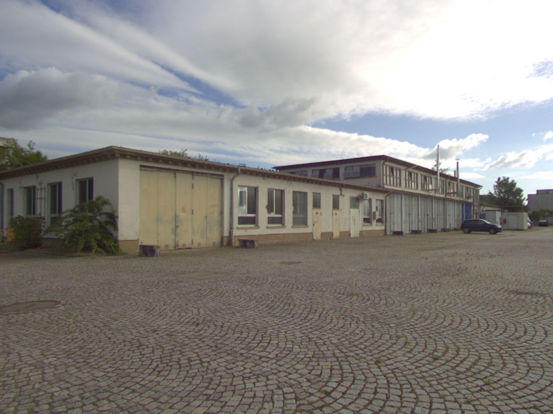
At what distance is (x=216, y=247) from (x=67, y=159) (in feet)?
25.6

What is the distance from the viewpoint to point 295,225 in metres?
26.1

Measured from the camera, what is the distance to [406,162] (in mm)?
40894

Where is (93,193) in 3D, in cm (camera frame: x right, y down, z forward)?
(-789, -57, 1786)

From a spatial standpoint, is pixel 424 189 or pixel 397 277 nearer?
pixel 397 277

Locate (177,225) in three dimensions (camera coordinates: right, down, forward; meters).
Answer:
(-4.58, 0.84, 19.06)

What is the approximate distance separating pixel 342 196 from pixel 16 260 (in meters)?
21.4

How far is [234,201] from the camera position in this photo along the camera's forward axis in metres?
21.8

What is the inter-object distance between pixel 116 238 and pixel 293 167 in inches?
1113

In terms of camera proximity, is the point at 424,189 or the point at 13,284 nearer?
the point at 13,284

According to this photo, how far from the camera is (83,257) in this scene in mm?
15646

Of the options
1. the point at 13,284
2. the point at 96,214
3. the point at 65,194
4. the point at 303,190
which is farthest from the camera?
the point at 303,190

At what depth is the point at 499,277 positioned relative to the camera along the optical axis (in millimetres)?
9446

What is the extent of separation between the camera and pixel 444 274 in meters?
10.2

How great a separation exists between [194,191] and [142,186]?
281 centimetres

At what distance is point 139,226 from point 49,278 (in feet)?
23.6

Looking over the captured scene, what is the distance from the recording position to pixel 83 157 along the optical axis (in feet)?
57.8

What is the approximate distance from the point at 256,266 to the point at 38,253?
10.5 meters

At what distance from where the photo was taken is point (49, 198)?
2095 centimetres

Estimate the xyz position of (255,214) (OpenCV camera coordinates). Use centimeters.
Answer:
(-119, 44, 2343)

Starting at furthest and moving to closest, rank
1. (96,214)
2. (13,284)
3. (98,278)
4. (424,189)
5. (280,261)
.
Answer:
(424,189) → (96,214) → (280,261) → (98,278) → (13,284)

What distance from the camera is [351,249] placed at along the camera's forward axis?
67.8 ft
